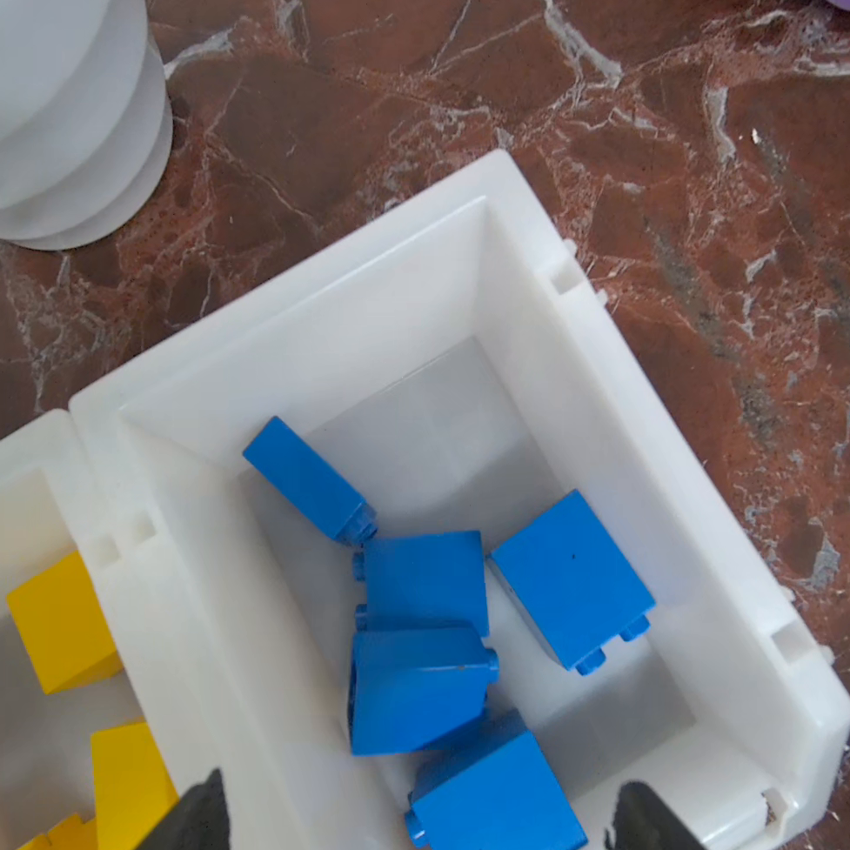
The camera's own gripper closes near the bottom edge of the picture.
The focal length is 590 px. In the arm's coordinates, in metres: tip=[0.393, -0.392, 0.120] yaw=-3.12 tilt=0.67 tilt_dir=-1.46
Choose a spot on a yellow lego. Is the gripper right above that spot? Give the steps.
Yellow lego: at (60, 625)
Going straight down, the gripper lands at: (434, 724)
Offset right in the image ≈ -0.112 m
Offset up in the image ≈ 0.027 m
Image right, in the arm's axes = (cos(yaw), sin(yaw)) = (cos(-3.12), sin(-3.12)) = (-1.000, -0.022)
Image up, in the arm's axes = (-sin(yaw), cos(yaw)) = (0.022, -1.000)
Move = offset right × image right + offset up × image up = -0.112 × (-1.000, -0.022) + 0.027 × (0.022, -1.000) = (0.113, -0.025) m
Goal = tip + move = (0.393, -0.392) + (0.113, -0.025) = (0.506, -0.417) m
Length of the move = √(0.113² + (-0.025)²) = 0.116 m
Lined up (within 0.02 m)? 0.116 ≥ 0.02, so no
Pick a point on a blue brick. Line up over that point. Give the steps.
Blue brick: at (495, 820)
Going straight down, the gripper lands at: (434, 724)
Offset right in the image ≈ 0.017 m
Offset up in the image ≈ -0.022 m
Image right, in the arm's axes = (cos(yaw), sin(yaw)) = (cos(-3.12), sin(-3.12)) = (-1.000, -0.022)
Image up, in the arm's axes = (-sin(yaw), cos(yaw)) = (0.022, -1.000)
Move = offset right × image right + offset up × image up = 0.017 × (-1.000, -0.022) + (-0.022) × (0.022, -1.000) = (-0.017, 0.022) m
Goal = tip + move = (0.393, -0.392) + (-0.017, 0.022) = (0.376, -0.370) m
Length of the move = √((-0.017)² + 0.022²) = 0.028 m
Lined up to begin with (within 0.02 m)? 0.028 ≥ 0.02, so no
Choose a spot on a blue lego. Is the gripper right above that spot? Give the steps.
Blue lego: at (571, 578)
Going straight down, the gripper lands at: (434, 724)
Offset right in the image ≈ 0.041 m
Offset up in the image ≈ 0.039 m
Image right, in the arm's axes = (cos(yaw), sin(yaw)) = (cos(-3.12), sin(-3.12)) = (-1.000, -0.022)
Image up, in the arm's axes = (-sin(yaw), cos(yaw)) = (0.022, -1.000)
Move = offset right × image right + offset up × image up = 0.041 × (-1.000, -0.022) + 0.039 × (0.022, -1.000) = (-0.040, -0.040) m
Goal = tip + move = (0.393, -0.392) + (-0.040, -0.040) = (0.353, -0.432) m
Length of the move = √((-0.040)² + (-0.040)²) = 0.057 m
Lined up (within 0.02 m)? 0.057 ≥ 0.02, so no
